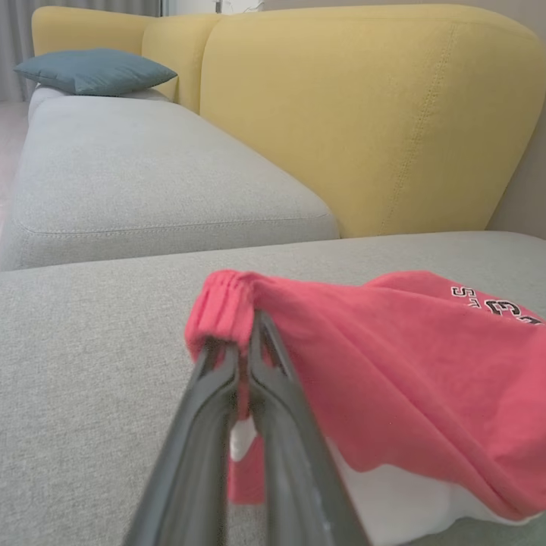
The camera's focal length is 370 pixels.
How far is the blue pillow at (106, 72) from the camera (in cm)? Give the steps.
Physical span ~ 63.3 cm
Opposite edges: (17, 72), (174, 72)
Apparent span = 174 - 17 = 157 px
Distance from the camera = focal length * physical span / apparent span = 370 * 63.3 / 157 = 149.2 cm
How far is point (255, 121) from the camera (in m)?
1.037
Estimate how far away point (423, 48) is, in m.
0.553
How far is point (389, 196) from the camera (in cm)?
64.6
